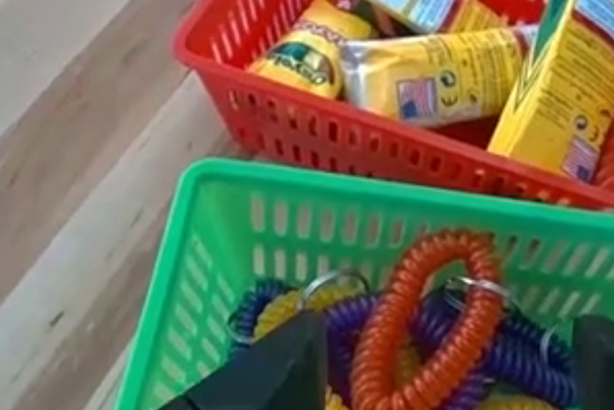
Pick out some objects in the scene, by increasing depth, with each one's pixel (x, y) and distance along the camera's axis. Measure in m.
yellow spiral coil: [408, 363], 0.188 m
purple spiral coil: [514, 357], 0.195 m
purple spiral coil: [242, 322], 0.211 m
yellow can: [427, 81], 0.223 m

